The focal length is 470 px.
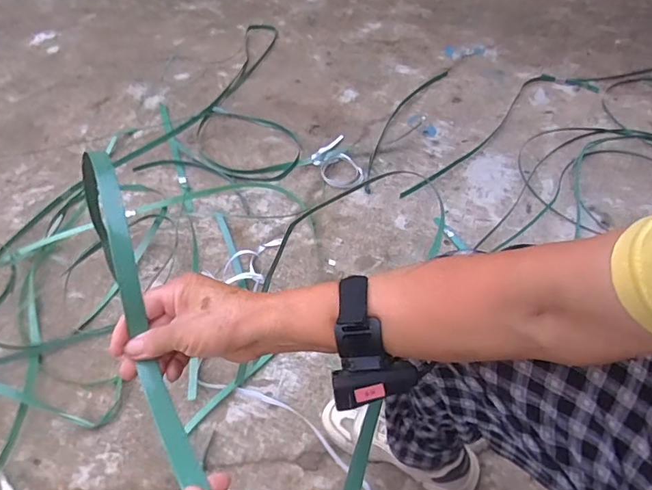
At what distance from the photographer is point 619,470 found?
14.89 inches

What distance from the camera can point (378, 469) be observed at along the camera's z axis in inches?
30.08

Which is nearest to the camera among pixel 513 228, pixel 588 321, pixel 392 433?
pixel 588 321

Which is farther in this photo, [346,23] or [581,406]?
[346,23]

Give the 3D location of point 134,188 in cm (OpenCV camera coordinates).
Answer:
(-46.6, -14.1, 117.3)

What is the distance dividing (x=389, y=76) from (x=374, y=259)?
65.6cm

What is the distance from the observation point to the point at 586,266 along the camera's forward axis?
30.9cm

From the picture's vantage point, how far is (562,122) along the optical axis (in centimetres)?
117.3

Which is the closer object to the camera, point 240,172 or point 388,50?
point 240,172

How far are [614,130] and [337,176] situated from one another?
70.3 centimetres

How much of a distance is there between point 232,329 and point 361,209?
0.765m

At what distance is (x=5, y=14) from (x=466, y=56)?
1.694 meters

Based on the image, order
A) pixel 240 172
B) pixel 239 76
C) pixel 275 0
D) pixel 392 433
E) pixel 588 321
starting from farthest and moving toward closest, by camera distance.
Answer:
pixel 275 0 → pixel 239 76 → pixel 240 172 → pixel 392 433 → pixel 588 321

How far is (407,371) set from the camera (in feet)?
1.296

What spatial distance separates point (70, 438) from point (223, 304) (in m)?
0.644

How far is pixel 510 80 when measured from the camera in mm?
1306

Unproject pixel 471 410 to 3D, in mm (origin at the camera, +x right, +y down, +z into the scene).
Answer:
(145, 162, 472)

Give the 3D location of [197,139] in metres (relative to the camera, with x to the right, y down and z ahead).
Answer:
(-0.345, -0.287, 1.281)

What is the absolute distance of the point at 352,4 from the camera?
1.631 meters

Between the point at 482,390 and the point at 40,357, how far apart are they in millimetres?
832

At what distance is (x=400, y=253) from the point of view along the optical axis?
1019 millimetres

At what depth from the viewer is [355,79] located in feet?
4.594

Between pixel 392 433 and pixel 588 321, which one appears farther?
pixel 392 433
